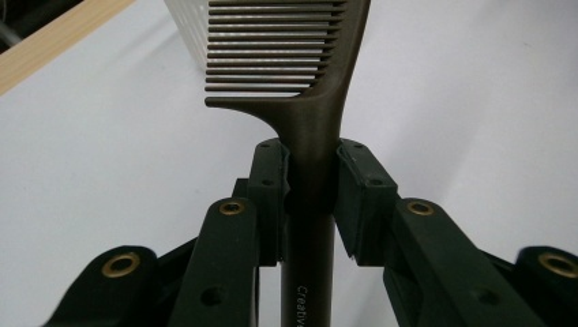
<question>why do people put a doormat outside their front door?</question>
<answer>so people can wipe dirt off their shoes before coming in.</answer>
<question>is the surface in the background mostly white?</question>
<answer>yes, mostly white</answer>
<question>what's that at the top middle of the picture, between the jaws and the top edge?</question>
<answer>it's the toothed end of a dark comb.</answer>
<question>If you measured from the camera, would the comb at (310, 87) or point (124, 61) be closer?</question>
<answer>The comb at (310, 87)</answer>
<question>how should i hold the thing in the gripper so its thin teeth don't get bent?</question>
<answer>grip it by the handle</answer>
